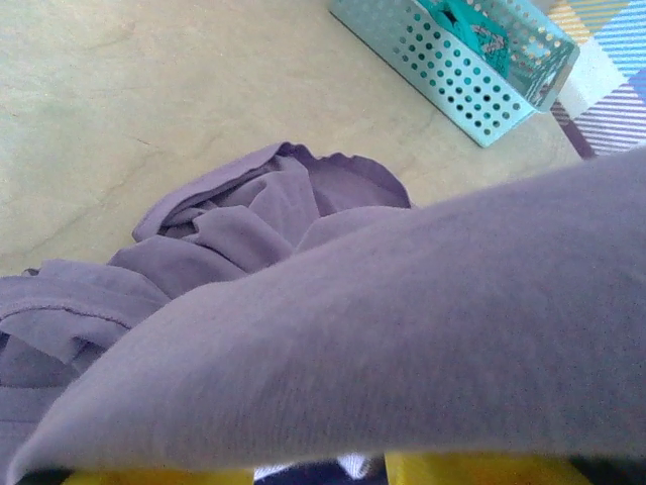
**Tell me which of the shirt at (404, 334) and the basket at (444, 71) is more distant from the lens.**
basket

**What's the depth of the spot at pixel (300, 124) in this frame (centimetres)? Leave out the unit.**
40.3

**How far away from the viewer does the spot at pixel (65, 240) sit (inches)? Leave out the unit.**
10.9

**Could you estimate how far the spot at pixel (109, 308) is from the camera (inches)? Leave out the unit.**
8.2

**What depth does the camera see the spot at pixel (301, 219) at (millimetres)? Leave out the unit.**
315

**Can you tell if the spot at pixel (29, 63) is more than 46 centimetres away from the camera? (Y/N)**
N.

